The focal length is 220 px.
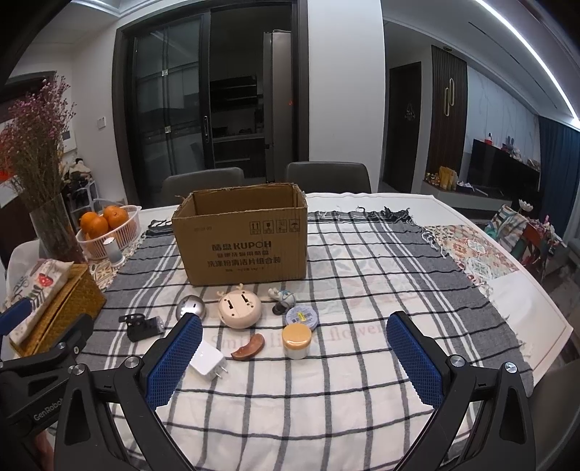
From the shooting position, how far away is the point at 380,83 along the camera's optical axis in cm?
125.0

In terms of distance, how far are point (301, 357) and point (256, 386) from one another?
2.94 inches

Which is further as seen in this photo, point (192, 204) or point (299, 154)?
point (299, 154)

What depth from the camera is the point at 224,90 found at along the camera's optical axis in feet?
8.10

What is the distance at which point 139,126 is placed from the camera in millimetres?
1306

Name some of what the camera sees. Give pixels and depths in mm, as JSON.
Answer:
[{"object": "orange lid", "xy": [296, 340], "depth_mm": 275}, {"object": "small grey figurine", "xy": [282, 297], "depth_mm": 367}, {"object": "flat round tin", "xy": [301, 316], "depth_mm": 335}, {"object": "open cardboard box", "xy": [243, 246], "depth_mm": 373}, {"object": "white plug adapter", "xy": [208, 360], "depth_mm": 262}]

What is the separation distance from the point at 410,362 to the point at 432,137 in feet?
10.03

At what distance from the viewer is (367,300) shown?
383 millimetres

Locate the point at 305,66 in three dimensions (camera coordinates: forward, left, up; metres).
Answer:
(1.168, -0.080, 1.270)

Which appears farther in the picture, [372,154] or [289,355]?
[372,154]

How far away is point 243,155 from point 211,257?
3.07 metres

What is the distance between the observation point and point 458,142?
7.076 ft

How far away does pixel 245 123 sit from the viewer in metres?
2.79

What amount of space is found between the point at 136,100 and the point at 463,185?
369.6cm

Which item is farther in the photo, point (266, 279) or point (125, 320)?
point (266, 279)

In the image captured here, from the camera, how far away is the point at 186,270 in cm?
38.7

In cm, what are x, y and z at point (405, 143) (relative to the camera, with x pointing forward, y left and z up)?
(281.7, -170.9, 162.0)

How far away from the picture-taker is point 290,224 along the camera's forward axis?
1.181 ft
